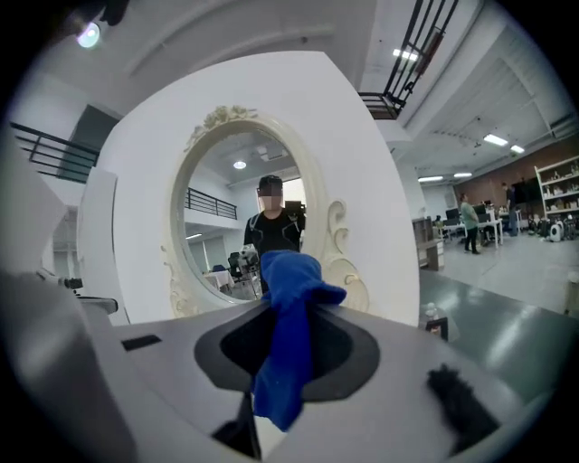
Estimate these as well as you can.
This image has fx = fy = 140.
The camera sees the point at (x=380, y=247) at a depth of 306 mm.
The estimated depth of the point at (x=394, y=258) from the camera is 306 mm.
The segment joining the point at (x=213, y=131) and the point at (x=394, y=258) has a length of 688 mm.
